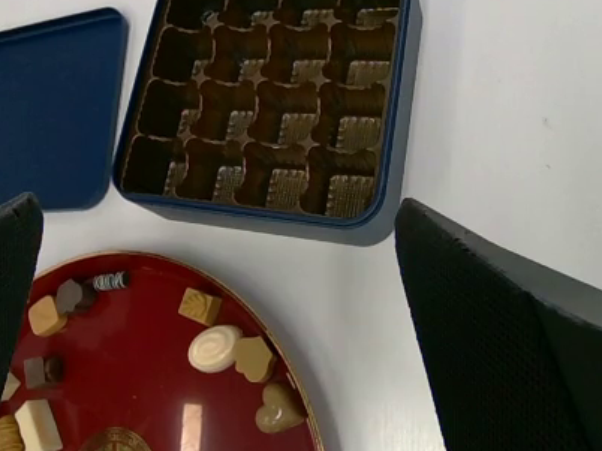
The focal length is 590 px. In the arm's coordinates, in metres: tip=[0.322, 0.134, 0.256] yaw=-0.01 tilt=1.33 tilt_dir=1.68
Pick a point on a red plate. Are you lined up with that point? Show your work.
Red plate: at (166, 429)
Going straight down, the gripper lands at: (390, 329)
Error right in the picture: about -0.147 m
Error up in the picture: about -0.056 m
Picture right, in the arm's axes = (cos(yaw), sin(yaw)) = (cos(-0.01), sin(-0.01)) = (1.000, -0.010)
Picture up, in the arm's axes = (-sin(yaw), cos(yaw)) = (0.010, 1.000)
Move = error right * picture right + error up * picture up = -0.147 * (1.000, -0.010) + (-0.056) * (0.010, 1.000) = (-0.148, -0.055) m
New position = tip + move = (0.322, 0.134) + (-0.148, -0.055) = (0.174, 0.079) m
Distance to move = sqrt((-0.148)^2 + (-0.055)^2) = 0.158 m
Lined up (within 0.02 m)? 0.158 >= 0.02, so no
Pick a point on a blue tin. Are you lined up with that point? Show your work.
Blue tin: at (270, 111)
Going straight down, the gripper lands at: (390, 329)
Error right in the picture: about -0.061 m
Error up in the picture: about 0.145 m
Picture right, in the arm's axes = (cos(yaw), sin(yaw)) = (cos(-0.01), sin(-0.01)) = (1.000, -0.010)
Picture up, in the arm's axes = (-sin(yaw), cos(yaw)) = (0.010, 1.000)
Move = error right * picture right + error up * picture up = -0.061 * (1.000, -0.010) + 0.145 * (0.010, 1.000) = (-0.060, 0.146) m
New position = tip + move = (0.322, 0.134) + (-0.060, 0.146) = (0.262, 0.280) m
Distance to move = sqrt((-0.060)^2 + 0.146^2) = 0.158 m
Lined up (within 0.02 m)? 0.158 >= 0.02, so no
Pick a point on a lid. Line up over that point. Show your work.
Lid: at (39, 86)
Going straight down, the gripper lands at: (390, 329)
Error right in the picture: about -0.293 m
Error up in the picture: about 0.228 m
Picture right, in the arm's axes = (cos(yaw), sin(yaw)) = (cos(-0.01), sin(-0.01)) = (1.000, -0.010)
Picture up, in the arm's axes = (-sin(yaw), cos(yaw)) = (0.010, 1.000)
Move = error right * picture right + error up * picture up = -0.293 * (1.000, -0.010) + 0.228 * (0.010, 1.000) = (-0.291, 0.231) m
New position = tip + move = (0.322, 0.134) + (-0.291, 0.231) = (0.031, 0.365) m
Distance to move = sqrt((-0.291)^2 + 0.231^2) = 0.372 m
Lined up before the move (within 0.02 m)? 0.372 >= 0.02, so no
